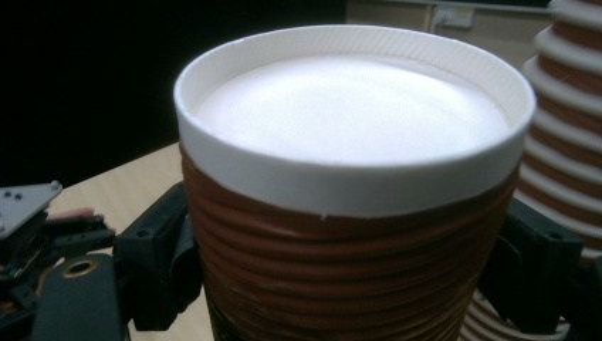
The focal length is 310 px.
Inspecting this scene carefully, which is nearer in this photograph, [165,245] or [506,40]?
[165,245]

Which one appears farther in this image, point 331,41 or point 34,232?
point 34,232

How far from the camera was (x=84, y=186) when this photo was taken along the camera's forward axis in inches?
19.94

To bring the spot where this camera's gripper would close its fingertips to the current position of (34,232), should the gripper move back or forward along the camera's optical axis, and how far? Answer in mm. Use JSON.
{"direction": "forward", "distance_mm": 147}

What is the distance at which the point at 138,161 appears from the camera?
56.1 cm

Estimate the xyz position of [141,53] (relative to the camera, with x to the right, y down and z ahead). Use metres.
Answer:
(-0.378, -0.278, 0.728)

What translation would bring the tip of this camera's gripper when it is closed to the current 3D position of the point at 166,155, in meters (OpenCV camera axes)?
(-0.256, -0.034, 0.458)

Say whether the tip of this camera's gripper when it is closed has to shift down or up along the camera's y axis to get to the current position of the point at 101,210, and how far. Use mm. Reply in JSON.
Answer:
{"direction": "down", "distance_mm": 54}

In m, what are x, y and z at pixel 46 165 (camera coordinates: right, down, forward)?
(-0.540, -0.010, 0.650)

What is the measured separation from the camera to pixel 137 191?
488 mm

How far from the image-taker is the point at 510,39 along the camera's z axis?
1399mm

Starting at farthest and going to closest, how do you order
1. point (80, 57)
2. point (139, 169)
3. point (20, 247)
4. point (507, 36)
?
point (507, 36), point (80, 57), point (139, 169), point (20, 247)

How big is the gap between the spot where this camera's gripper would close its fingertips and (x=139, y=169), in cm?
51.4

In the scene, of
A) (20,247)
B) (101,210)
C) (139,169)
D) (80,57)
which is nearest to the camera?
(20,247)

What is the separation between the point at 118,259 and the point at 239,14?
0.953 m

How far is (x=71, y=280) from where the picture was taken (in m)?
0.059

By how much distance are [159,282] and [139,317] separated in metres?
0.011

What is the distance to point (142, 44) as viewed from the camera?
0.727m

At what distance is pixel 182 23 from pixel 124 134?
31.4 centimetres

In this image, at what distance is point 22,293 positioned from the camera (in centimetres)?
23.2

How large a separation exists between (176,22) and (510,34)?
1436mm

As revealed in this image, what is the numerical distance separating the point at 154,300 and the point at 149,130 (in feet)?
2.688

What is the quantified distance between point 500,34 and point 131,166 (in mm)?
1634

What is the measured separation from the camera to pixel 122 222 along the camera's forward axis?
0.432 m

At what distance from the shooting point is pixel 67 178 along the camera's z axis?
687 mm

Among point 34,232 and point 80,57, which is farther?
point 80,57

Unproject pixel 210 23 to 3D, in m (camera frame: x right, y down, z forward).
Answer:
(-0.242, -0.397, 0.831)
